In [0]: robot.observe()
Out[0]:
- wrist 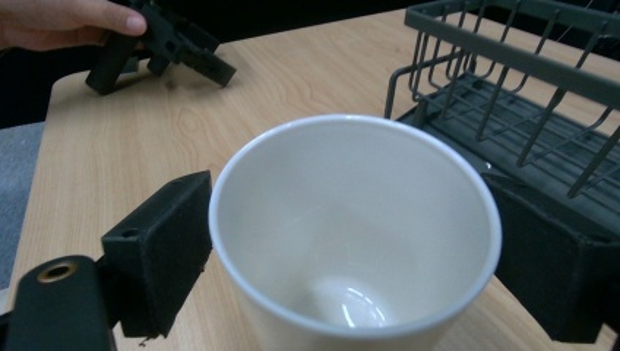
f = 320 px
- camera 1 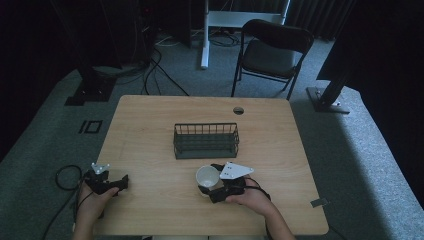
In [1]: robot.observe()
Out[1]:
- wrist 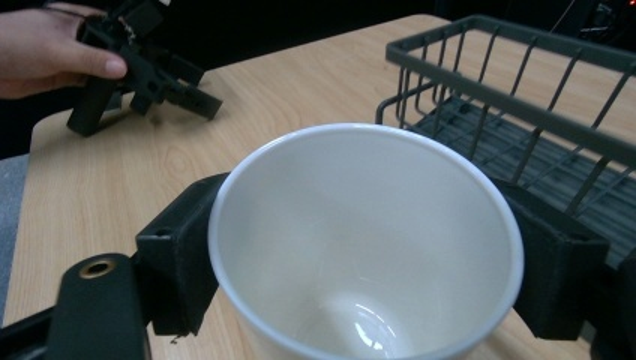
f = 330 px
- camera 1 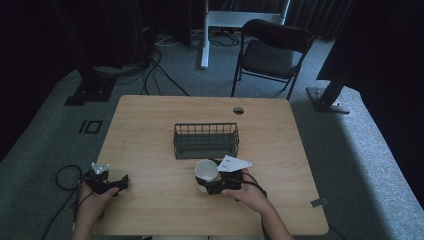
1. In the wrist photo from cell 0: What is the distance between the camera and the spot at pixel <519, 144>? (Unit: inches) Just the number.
8.5
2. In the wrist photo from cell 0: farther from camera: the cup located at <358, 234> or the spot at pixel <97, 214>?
spot at pixel <97, 214>
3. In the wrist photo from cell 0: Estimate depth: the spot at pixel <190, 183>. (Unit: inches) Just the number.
3.2
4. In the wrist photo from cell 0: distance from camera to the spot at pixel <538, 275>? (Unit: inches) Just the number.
2.8
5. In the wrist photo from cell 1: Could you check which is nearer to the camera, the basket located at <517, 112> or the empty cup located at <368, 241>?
empty cup
